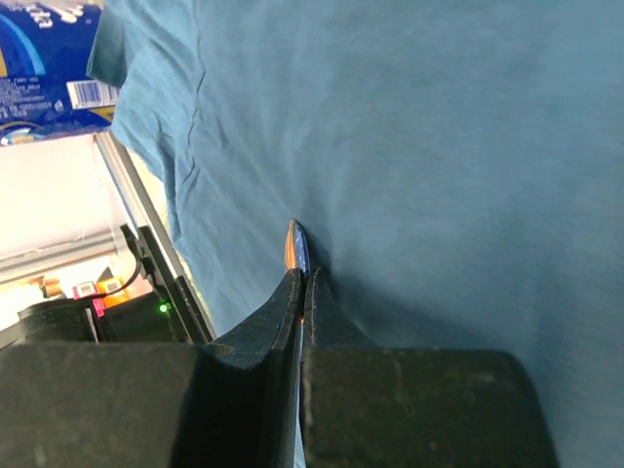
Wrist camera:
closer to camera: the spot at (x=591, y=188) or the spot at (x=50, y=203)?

The spot at (x=591, y=188) is in front.

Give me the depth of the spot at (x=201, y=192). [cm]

About 22.7 cm from the camera.

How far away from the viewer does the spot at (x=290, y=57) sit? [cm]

Approximately 13.1 cm.

